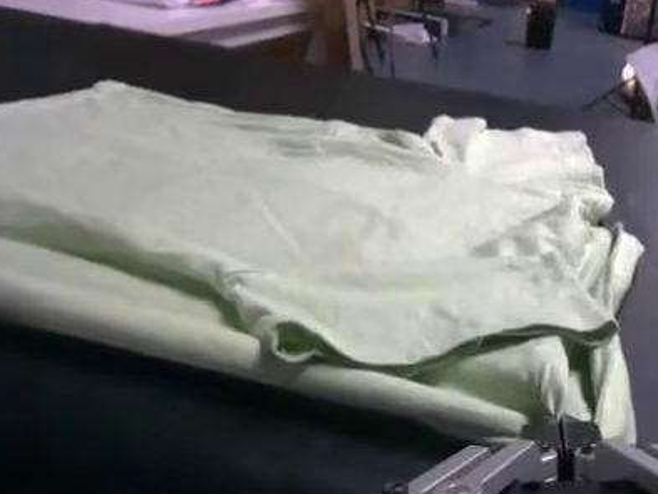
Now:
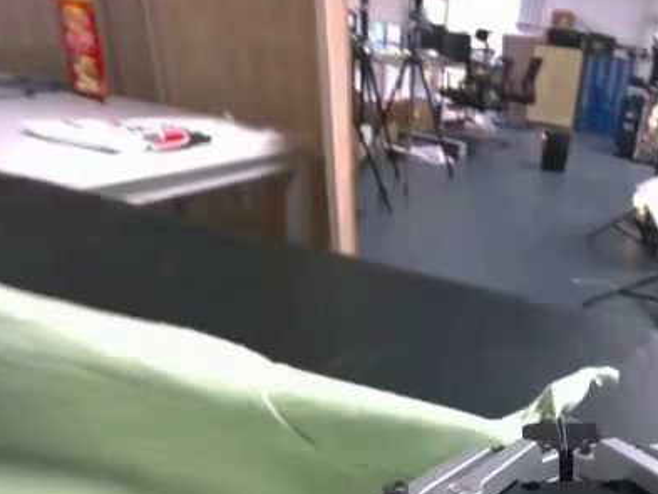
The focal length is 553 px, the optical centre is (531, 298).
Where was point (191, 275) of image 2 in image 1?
[292, 88]
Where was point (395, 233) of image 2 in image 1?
hidden
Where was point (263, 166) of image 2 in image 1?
[285, 25]
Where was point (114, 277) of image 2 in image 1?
[236, 89]
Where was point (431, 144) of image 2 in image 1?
[412, 22]
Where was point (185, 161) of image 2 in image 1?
[221, 17]
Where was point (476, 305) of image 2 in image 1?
[518, 108]
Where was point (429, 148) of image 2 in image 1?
[411, 26]
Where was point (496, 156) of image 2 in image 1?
[479, 34]
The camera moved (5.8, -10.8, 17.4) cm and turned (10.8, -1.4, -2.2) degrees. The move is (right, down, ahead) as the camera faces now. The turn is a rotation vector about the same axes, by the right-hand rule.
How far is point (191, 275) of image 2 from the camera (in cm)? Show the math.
Match in image 1: (292, 88)
Lens distortion: small
Without the rotation = (292, 88) rotated by (-10.8, 1.4, 2.2) degrees = (326, 194)
Disparity in x = 326 − 191 = 135 px
Pixels from centre = 326 − 531 = -205 px
Depth = (focal length × move right − pixels from centre × move ahead) / disparity = (553 × 5.8 − (-205) × 17.4) / 135 = (3207.4 − (-3567)) / 135 = 6774.4 / 135 = 50.2 cm
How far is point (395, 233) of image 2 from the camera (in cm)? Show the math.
Match in image 1: hidden, so can't triangulate
Depth by eye ≈ 308.6 cm
